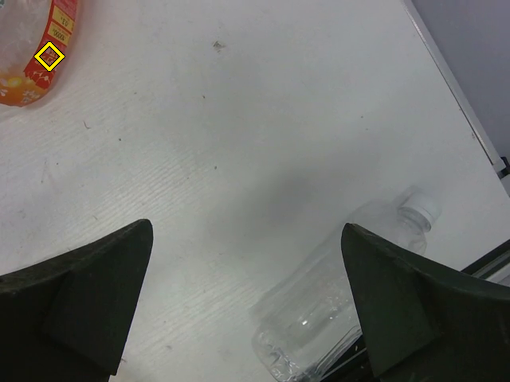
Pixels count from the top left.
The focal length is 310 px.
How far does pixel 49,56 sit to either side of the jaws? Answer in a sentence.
For the fingers to line up with pixel 49,56, the hand should shift 16.6 cm left.
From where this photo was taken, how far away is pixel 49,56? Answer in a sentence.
Relative to the camera, pixel 49,56 sits at a depth of 25.7 cm.
